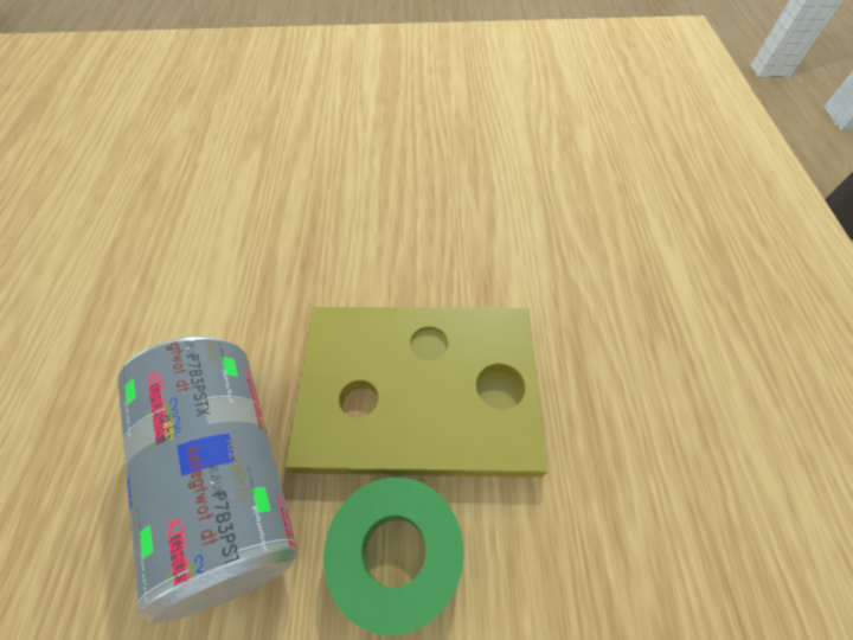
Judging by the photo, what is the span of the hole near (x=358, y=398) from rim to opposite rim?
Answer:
about 24 millimetres
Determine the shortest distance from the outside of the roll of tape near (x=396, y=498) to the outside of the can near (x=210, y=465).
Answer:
about 12 millimetres
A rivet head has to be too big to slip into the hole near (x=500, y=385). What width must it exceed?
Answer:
about 30 millimetres
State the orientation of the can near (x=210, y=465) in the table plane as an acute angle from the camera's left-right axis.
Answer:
about 66°
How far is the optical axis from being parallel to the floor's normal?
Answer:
about 31°
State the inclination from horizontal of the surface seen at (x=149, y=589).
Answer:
about 34°
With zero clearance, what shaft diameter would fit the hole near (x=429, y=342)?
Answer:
about 24 millimetres
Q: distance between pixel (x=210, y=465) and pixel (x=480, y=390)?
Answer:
about 156 millimetres
